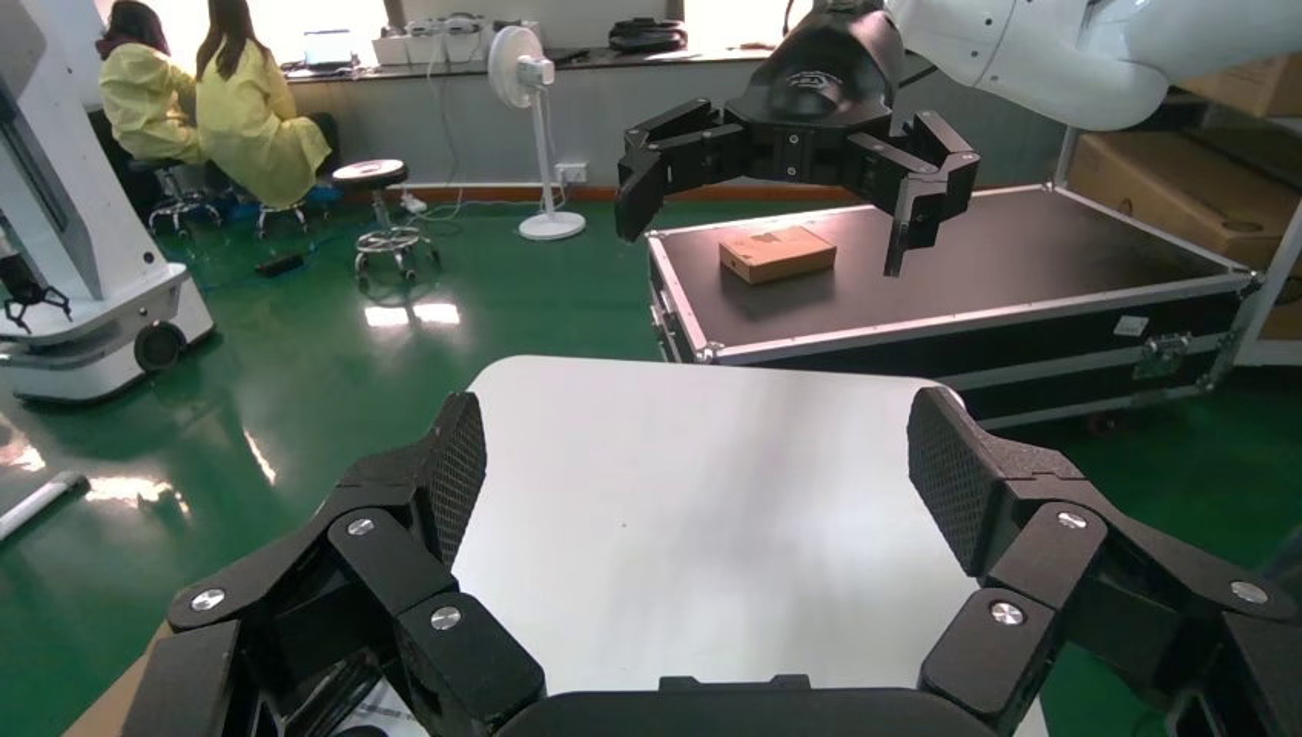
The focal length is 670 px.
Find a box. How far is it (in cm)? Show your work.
Pixel: (766, 257)
Opposite edges: (724, 264), (833, 245)
Size in the image = sqrt((833 - 724)^2 + (264 - 245)^2) = 111 px
True size: about 27.9 cm
Depth = focal length * true size / size in the image = 670 * 27.9 / 111 = 168.4 cm
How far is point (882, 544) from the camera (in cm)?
61.5
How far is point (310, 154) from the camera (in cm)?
351.8
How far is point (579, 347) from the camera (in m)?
2.53
